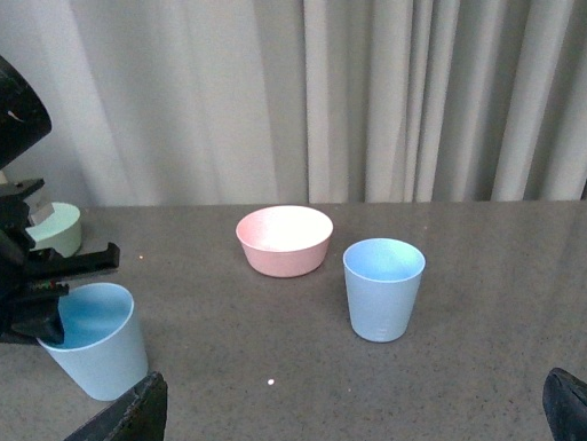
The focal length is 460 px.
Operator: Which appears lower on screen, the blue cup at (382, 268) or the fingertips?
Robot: the fingertips
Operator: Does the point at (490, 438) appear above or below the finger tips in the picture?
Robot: below
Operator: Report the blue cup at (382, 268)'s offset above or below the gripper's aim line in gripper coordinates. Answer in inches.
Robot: down by 6.2 in
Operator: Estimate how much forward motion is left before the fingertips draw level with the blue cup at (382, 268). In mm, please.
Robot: 340 mm
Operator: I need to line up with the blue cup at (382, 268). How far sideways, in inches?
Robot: right by 2.3 in
